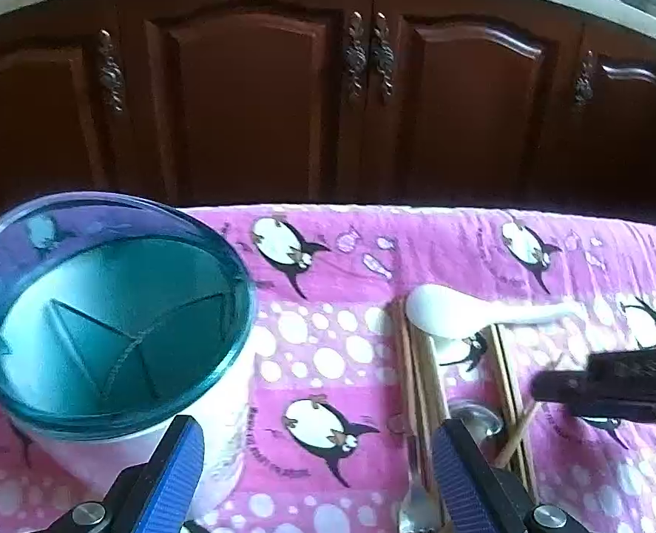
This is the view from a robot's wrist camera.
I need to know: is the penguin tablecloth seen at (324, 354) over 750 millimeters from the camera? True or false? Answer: False.
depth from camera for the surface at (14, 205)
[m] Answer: 0.748 meters.
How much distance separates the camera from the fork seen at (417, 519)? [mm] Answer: 210 millimeters.
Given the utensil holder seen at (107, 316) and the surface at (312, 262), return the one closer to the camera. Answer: The utensil holder seen at (107, 316).
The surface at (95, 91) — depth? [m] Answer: 0.655 meters.
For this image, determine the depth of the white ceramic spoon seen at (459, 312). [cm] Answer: 31.2 centimeters.
